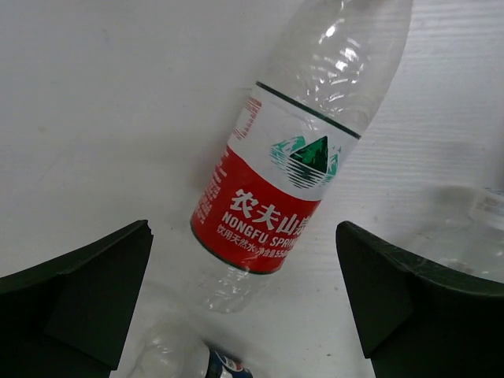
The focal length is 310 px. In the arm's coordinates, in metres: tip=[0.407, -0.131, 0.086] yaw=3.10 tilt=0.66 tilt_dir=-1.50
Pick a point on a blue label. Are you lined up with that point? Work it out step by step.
Blue label: at (221, 364)
Where the gripper would land if it went straight down: (243, 222)
Error right in the image ~ -0.024 m
Error up in the image ~ -0.126 m
Image right, in the arm's axes = (cos(yaw), sin(yaw)) = (cos(3.10), sin(3.10)) = (-0.999, 0.042)
Image up, in the arm's axes = (-sin(yaw), cos(yaw)) = (-0.042, -0.999)
Move = error right * image right + error up * image up = -0.024 * (-0.999, 0.042) + (-0.126) * (-0.042, -0.999) = (0.029, 0.125) m
Target = tip + move = (0.407, -0.131) + (0.029, 0.125) = (0.436, -0.006) m
Length of the move = sqrt(0.029**2 + 0.125**2) = 0.128 m
Lined up (within 0.02 m)? 0.128 >= 0.02, so no
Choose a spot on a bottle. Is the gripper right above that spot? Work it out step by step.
Bottle: at (317, 94)
Where the gripper would land if it went straight down: (243, 222)
Error right in the image ~ 0.035 m
Error up in the image ~ 0.062 m
Image right, in the arm's axes = (cos(yaw), sin(yaw)) = (cos(3.10), sin(3.10)) = (-0.999, 0.042)
Image up, in the arm's axes = (-sin(yaw), cos(yaw)) = (-0.042, -0.999)
Move = error right * image right + error up * image up = 0.035 * (-0.999, 0.042) + 0.062 * (-0.042, -0.999) = (-0.038, -0.060) m
Target = tip + move = (0.407, -0.131) + (-0.038, -0.060) = (0.369, -0.191) m
Length of the move = sqrt((-0.038)**2 + (-0.060)**2) = 0.071 m
Lined up (within 0.02 m)? 0.071 >= 0.02, so no
